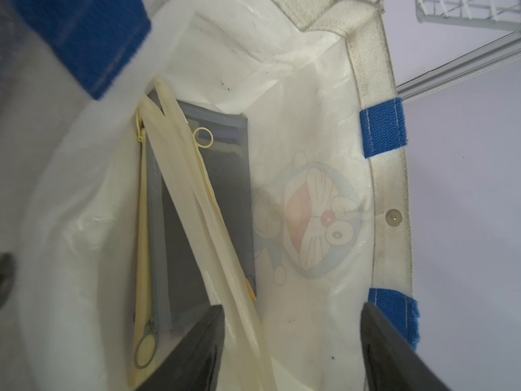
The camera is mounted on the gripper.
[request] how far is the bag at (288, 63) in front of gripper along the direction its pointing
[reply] about 15.5 centimeters
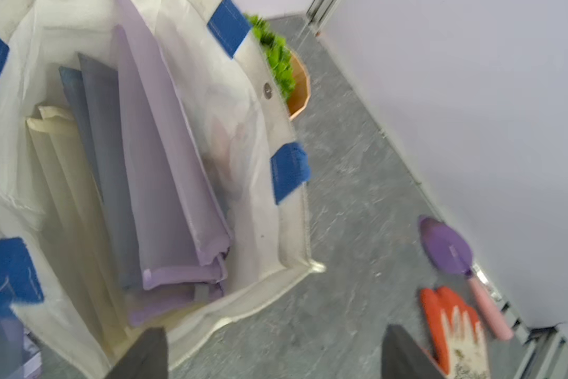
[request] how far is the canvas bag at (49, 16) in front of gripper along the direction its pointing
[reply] about 25.2 centimeters
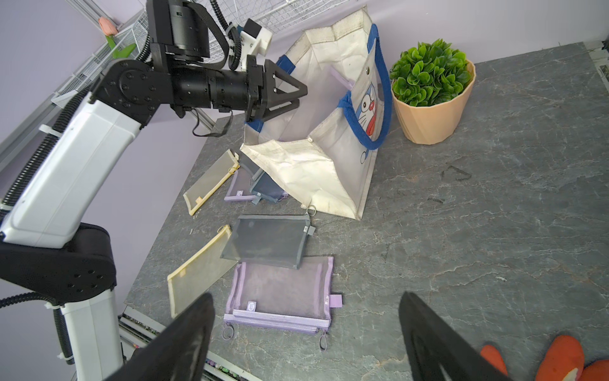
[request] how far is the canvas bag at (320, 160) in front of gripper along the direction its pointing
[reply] about 25.9 centimeters
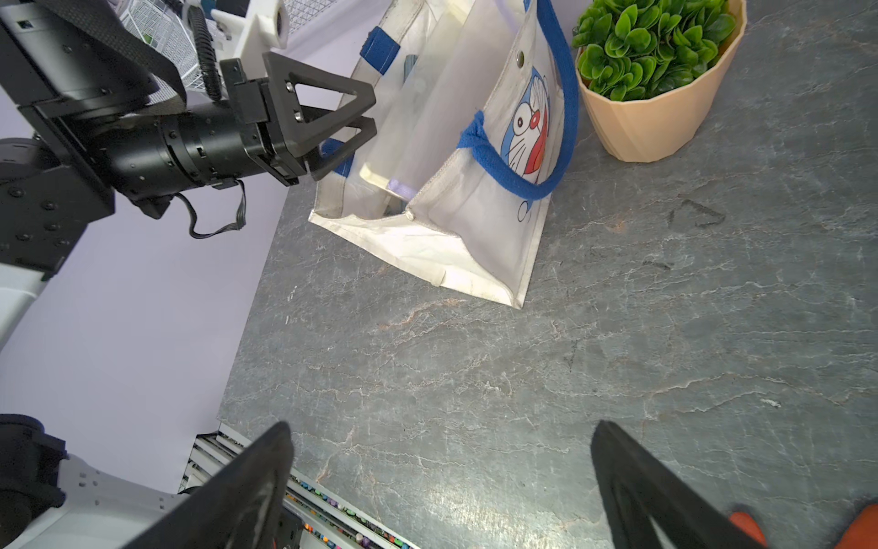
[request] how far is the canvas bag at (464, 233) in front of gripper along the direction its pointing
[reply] about 20.2 centimeters
